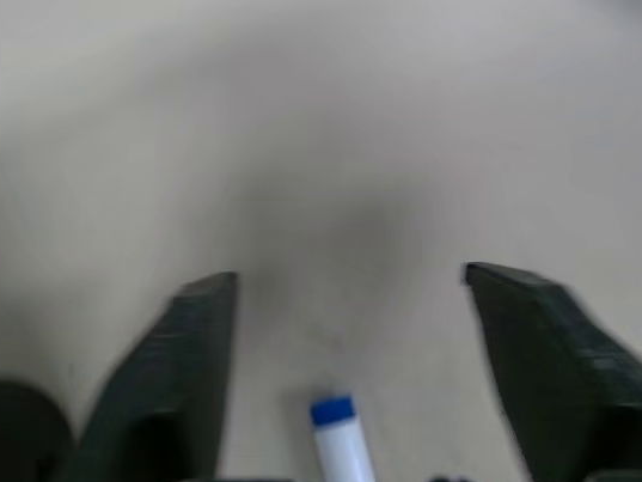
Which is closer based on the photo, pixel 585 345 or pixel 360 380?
pixel 585 345

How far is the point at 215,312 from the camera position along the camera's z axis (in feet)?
0.259

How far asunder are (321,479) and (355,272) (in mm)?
67

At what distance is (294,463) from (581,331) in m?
0.110

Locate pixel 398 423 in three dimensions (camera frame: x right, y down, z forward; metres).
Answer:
(0.024, 0.058, 0.150)

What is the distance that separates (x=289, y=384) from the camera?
0.156 m

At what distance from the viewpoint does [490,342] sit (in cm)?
9.4

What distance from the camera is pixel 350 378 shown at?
0.154 metres

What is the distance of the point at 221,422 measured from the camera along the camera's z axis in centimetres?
7.9

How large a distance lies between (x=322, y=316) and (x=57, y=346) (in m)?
0.092

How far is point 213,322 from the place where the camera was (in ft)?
0.250

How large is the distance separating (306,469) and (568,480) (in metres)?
0.099

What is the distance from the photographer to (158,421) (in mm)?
60

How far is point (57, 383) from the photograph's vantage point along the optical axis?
157mm

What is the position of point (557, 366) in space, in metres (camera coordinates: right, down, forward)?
(0.035, 0.018, 0.070)

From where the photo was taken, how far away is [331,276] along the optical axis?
0.162 meters

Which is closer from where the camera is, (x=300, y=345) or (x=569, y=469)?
(x=569, y=469)

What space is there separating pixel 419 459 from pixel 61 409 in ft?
0.390

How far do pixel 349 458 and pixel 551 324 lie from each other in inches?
3.72

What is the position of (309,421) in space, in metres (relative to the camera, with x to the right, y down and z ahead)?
(-0.004, 0.059, 0.153)

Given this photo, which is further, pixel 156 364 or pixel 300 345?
pixel 300 345
